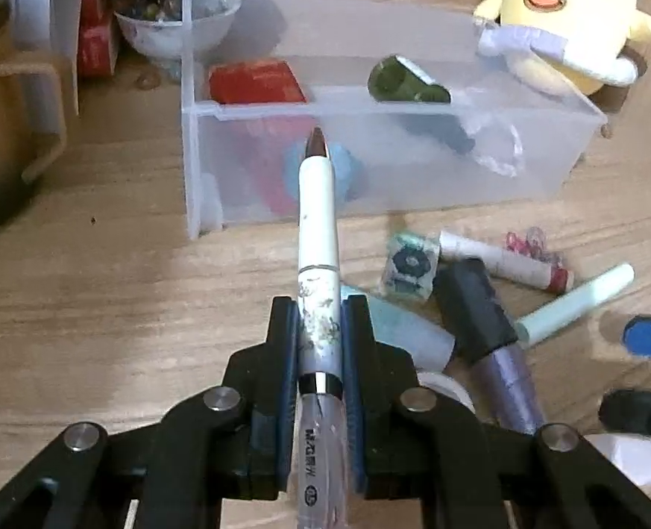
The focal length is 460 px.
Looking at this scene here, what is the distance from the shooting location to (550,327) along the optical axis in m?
0.212

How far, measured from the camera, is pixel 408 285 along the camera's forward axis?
0.721ft

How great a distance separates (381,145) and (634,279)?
20.0cm

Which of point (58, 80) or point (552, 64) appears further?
point (552, 64)

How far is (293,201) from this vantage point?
0.237 m

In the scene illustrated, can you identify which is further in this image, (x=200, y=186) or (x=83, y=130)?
(x=83, y=130)

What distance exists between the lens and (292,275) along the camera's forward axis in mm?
227

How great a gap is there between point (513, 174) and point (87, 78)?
0.329 meters

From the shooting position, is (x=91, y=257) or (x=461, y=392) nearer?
(x=461, y=392)

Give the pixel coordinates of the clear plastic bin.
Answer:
[397,168]

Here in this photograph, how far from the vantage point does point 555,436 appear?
70 millimetres

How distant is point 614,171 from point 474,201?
182mm

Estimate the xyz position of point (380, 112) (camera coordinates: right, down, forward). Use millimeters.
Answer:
(25, -69, 200)

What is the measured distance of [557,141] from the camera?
0.253 meters

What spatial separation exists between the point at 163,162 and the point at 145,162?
0.039 ft

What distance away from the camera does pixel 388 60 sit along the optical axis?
0.312 metres

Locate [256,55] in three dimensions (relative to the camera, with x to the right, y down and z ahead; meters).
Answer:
(-0.053, -0.156, 0.317)

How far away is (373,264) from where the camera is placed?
0.785 feet
